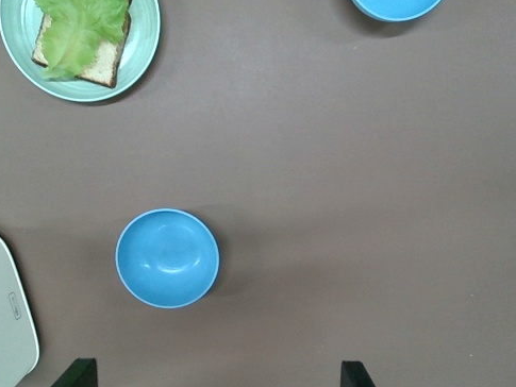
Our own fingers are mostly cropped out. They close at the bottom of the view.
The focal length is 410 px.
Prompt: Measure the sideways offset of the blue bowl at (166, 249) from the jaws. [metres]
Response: Approximately 0.104 metres left.

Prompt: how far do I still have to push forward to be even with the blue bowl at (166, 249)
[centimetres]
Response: Estimated 41.6 centimetres.

